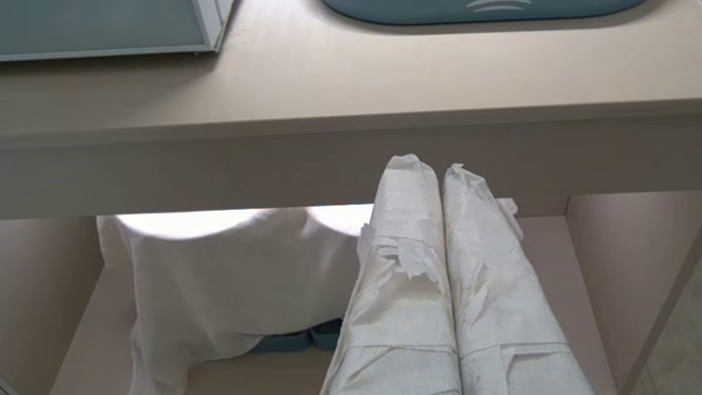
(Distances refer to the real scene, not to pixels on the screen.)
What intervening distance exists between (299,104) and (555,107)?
0.635 ft

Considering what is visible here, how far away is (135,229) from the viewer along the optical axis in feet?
2.402

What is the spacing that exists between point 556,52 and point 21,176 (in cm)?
45.2

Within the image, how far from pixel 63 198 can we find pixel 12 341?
1.277 feet

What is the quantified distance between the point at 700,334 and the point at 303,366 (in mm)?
920

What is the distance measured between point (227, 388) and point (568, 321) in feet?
1.670

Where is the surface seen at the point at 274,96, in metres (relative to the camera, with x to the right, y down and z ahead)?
(-0.060, -0.079, 0.468)

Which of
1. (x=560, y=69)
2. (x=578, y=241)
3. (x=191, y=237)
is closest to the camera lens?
(x=560, y=69)

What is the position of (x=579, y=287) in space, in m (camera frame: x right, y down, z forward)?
(0.359, 0.142, 0.890)

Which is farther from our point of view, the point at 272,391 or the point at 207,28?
the point at 272,391

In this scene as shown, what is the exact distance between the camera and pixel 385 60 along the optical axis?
491 millimetres

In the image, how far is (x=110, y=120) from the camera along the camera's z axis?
1.525ft

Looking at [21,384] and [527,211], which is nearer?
[21,384]

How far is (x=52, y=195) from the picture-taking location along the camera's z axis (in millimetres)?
512

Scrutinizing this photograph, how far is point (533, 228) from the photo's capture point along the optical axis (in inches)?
39.31

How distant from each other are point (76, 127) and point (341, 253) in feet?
1.091

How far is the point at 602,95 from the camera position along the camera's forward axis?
0.428 meters

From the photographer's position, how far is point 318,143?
463 mm

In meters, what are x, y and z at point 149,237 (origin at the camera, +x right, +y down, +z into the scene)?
(-0.246, 0.050, 0.729)

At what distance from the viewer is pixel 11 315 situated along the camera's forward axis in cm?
78.8

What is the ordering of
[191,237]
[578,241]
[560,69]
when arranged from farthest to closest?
[578,241] → [191,237] → [560,69]

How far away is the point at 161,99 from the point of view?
0.478m

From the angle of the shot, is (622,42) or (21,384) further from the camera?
(21,384)
